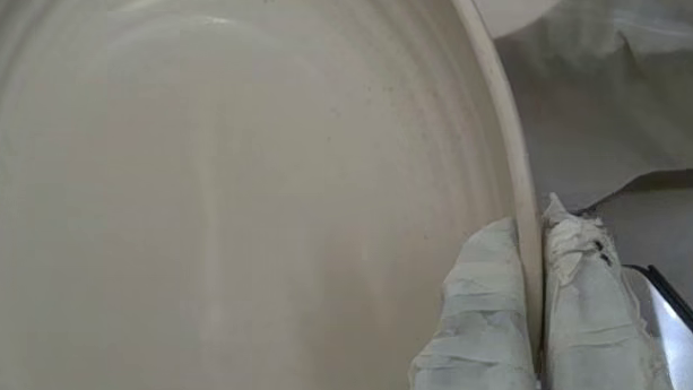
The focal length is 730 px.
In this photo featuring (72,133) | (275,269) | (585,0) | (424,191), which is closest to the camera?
(424,191)

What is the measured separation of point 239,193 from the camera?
0.187 metres

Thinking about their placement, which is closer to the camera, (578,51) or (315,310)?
(315,310)

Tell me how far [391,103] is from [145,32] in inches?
2.83

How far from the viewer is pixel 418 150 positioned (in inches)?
6.24

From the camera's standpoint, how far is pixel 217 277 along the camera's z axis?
0.620 feet

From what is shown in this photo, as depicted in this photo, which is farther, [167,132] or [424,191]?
[167,132]

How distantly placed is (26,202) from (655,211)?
3.206ft

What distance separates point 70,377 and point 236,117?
0.085 meters

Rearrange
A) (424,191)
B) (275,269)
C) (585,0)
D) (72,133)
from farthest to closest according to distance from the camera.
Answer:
1. (585,0)
2. (72,133)
3. (275,269)
4. (424,191)

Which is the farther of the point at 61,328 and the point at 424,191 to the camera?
the point at 61,328

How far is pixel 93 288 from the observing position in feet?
0.674

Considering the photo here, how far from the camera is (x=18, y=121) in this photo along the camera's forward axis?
0.694 ft

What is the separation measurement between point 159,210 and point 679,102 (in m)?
0.603

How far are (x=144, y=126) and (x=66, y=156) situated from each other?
25 mm

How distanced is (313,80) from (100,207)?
0.230ft

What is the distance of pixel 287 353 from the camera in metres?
0.178

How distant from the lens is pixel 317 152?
17.6cm

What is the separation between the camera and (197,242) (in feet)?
0.631

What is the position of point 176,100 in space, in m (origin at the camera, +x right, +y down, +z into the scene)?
(-0.041, -0.023, 0.195)

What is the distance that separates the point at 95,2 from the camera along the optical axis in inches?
8.01

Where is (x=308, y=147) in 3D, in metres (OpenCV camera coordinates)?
(-0.008, -0.011, 0.177)

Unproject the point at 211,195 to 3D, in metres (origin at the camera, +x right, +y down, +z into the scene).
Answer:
(-0.032, 0.001, 0.190)
